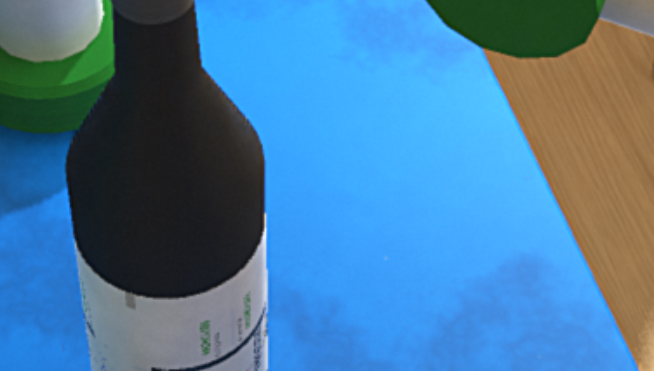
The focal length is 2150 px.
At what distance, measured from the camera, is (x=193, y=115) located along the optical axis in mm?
777

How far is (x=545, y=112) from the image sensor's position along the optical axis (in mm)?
1896

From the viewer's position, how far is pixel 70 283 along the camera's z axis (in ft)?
3.32

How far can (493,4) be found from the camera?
2.713ft

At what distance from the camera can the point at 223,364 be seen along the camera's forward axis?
87.7 cm

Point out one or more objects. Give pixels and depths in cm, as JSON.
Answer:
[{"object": "bottle", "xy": [169, 236], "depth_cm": 79.7}]

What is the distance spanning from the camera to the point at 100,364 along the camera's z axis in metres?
0.90

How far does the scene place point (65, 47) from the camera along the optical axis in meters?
1.04
